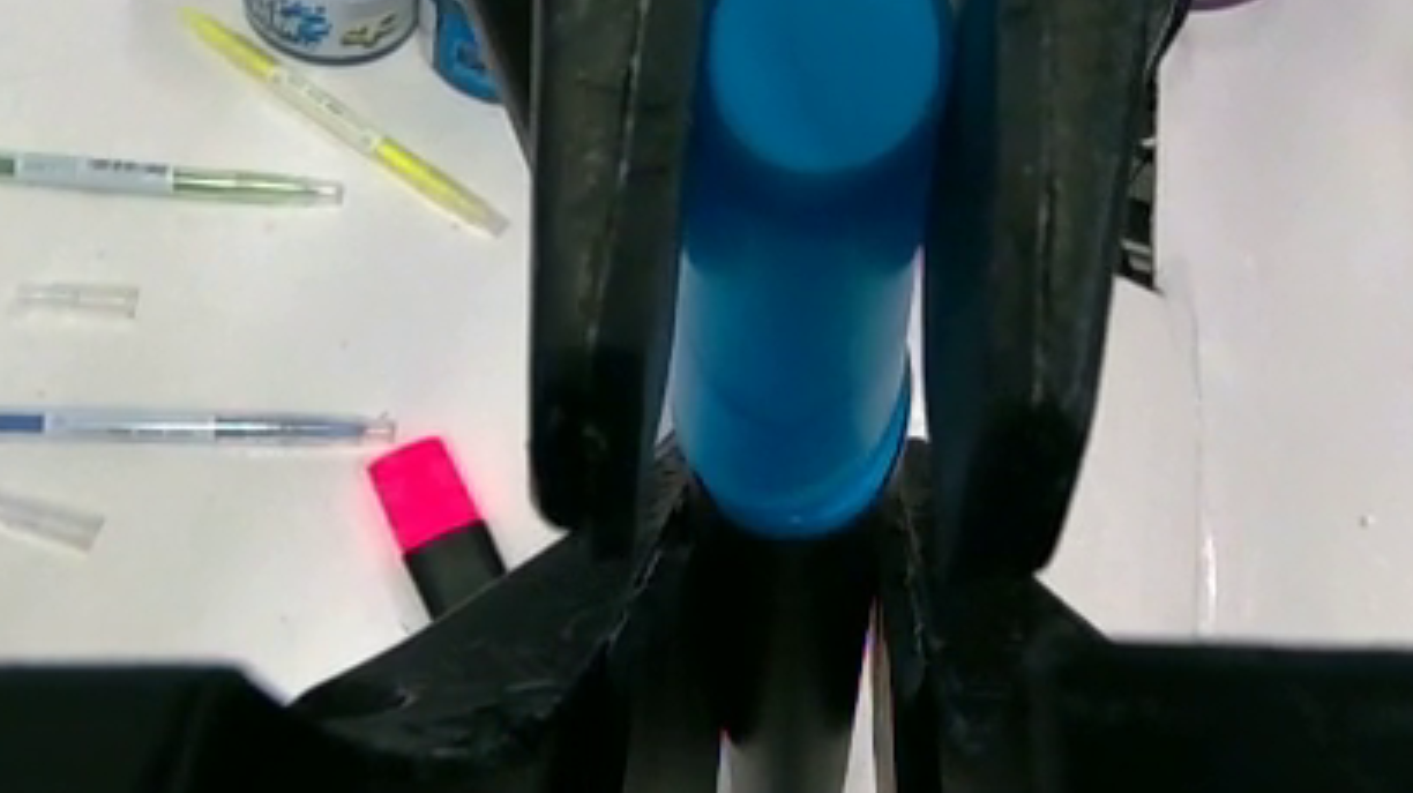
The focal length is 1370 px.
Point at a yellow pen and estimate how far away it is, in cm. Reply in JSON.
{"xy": [244, 50], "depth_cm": 49.3}
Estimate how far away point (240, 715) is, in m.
0.033
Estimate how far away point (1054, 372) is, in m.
0.069
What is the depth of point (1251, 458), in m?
0.544
